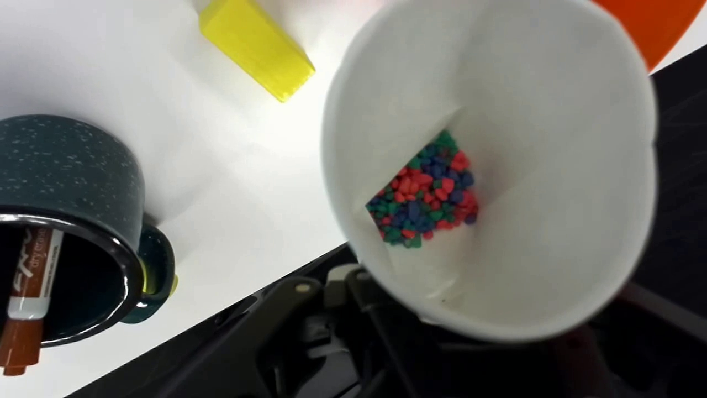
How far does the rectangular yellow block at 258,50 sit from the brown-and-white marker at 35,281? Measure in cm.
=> 16.9
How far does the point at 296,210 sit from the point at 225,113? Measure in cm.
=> 10.5
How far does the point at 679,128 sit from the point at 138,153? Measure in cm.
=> 188.7
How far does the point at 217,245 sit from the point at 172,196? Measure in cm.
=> 6.1
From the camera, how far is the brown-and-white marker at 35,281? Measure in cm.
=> 21.1
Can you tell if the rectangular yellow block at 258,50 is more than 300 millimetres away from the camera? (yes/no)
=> No.
